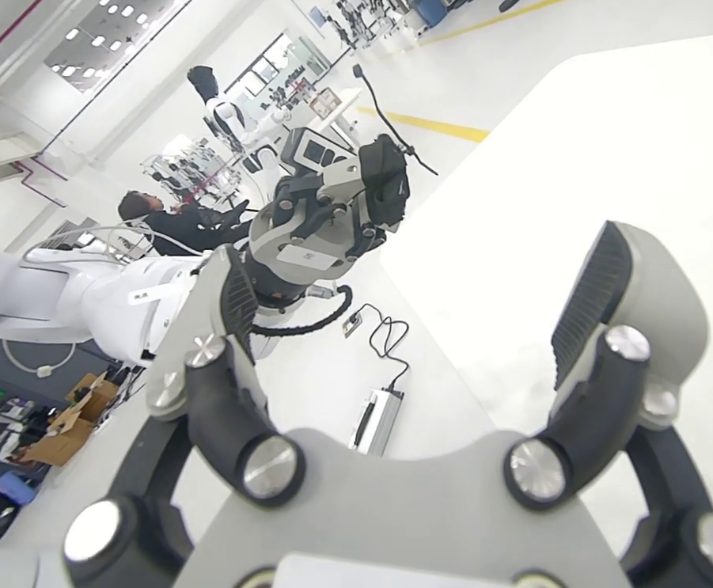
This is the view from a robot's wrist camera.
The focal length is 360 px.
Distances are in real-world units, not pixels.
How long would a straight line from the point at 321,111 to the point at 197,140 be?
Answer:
Roughly 170.8 inches
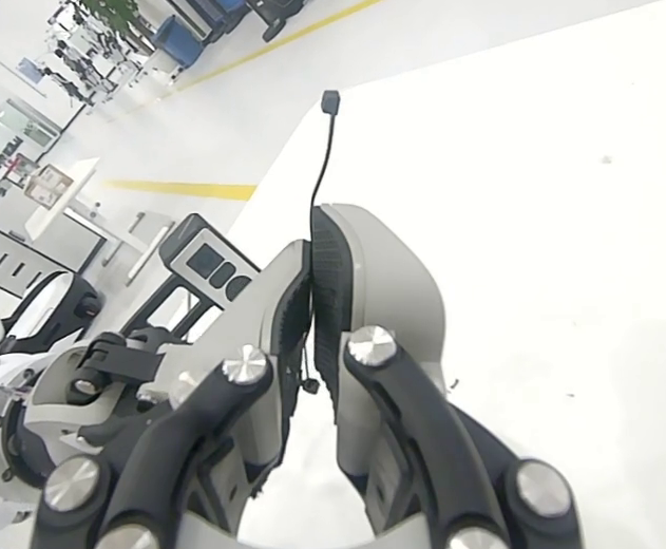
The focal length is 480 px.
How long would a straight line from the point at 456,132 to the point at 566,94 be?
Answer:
Roughly 4.3 inches
